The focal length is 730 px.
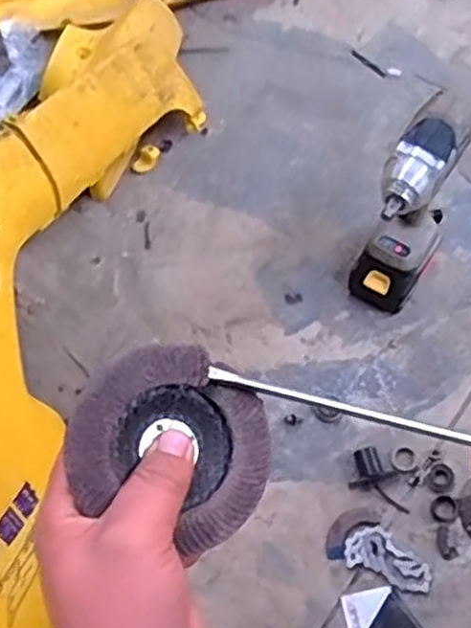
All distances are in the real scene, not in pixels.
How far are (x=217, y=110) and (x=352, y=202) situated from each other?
0.252 m

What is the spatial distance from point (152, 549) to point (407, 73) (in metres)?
1.003

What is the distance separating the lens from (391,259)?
0.894m

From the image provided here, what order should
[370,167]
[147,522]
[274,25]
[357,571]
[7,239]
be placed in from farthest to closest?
1. [274,25]
2. [370,167]
3. [357,571]
4. [7,239]
5. [147,522]

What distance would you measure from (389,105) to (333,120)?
0.285 feet

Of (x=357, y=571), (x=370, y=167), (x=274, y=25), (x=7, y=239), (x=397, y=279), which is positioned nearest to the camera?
(x=7, y=239)

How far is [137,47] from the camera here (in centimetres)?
97.5

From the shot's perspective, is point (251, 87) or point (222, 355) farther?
point (251, 87)

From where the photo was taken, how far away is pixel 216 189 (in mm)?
1069

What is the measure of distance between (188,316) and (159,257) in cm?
10.2

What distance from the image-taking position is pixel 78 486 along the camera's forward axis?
0.305m

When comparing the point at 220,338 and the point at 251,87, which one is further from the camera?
the point at 251,87

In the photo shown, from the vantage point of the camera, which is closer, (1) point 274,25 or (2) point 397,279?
(2) point 397,279

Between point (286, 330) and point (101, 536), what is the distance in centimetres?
69.0

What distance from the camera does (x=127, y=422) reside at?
0.324 metres

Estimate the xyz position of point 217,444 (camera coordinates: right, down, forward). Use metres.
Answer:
(-0.008, 0.062, 0.337)

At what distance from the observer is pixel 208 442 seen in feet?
1.105

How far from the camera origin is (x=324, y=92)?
1120 millimetres

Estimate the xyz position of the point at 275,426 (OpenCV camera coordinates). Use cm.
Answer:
(4.9, 14.1, 89.2)

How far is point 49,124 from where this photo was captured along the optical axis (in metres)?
0.781

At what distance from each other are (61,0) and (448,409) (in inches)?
34.68

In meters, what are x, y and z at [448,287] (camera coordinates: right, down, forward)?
(0.282, -0.032, 0.970)

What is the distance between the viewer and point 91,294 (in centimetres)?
100.8
